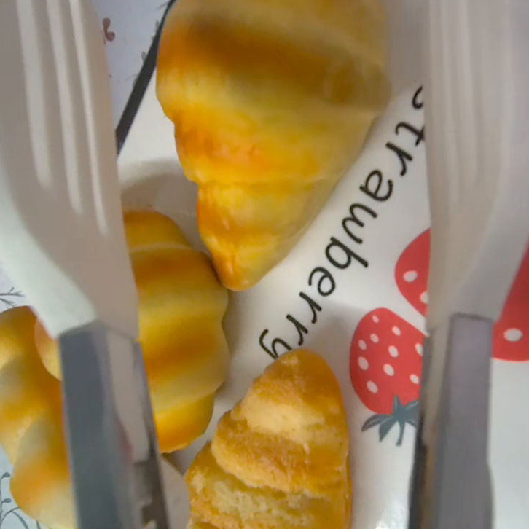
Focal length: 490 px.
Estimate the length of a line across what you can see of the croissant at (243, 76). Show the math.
Physical size ≈ 7.1 cm
Edge pixels: (157, 83), (384, 67)
Size in pixels = √((384 − 157)² + (83 − 67)²) = 228 px
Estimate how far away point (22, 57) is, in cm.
7.0
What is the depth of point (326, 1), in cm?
13.7
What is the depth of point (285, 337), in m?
0.189
